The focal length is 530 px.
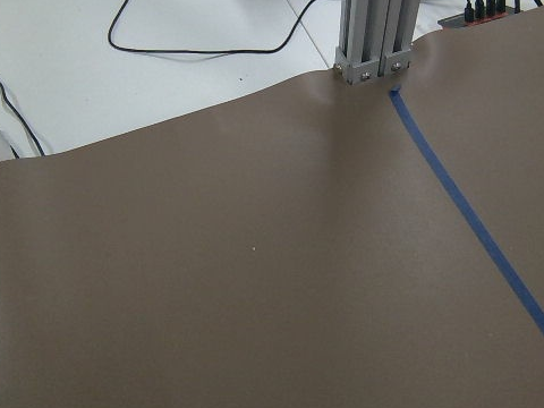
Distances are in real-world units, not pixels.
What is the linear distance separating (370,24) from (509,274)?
23.3cm

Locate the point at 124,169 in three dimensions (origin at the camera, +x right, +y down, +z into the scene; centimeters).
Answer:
(-12.8, -3.0, 46.2)

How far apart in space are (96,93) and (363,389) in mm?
484

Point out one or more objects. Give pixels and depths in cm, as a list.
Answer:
- aluminium post (376, 3): 42.2 cm

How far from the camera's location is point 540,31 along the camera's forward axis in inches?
20.48

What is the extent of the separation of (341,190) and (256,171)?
7.5 centimetres

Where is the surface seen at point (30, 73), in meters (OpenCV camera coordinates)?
(-0.308, -0.167, 0.680)

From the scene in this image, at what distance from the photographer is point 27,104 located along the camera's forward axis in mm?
650

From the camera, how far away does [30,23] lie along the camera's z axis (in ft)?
2.40

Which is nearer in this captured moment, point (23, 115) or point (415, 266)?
point (415, 266)

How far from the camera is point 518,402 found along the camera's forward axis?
13.50 inches

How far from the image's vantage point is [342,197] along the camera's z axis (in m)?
0.43

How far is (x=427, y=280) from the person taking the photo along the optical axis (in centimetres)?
39.1

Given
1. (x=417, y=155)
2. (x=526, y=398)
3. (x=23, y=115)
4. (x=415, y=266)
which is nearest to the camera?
(x=526, y=398)

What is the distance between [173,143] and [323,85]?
14.9 centimetres

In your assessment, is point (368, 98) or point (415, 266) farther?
point (368, 98)

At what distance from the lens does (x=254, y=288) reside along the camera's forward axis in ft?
1.30

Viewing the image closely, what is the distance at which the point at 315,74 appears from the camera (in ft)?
1.64
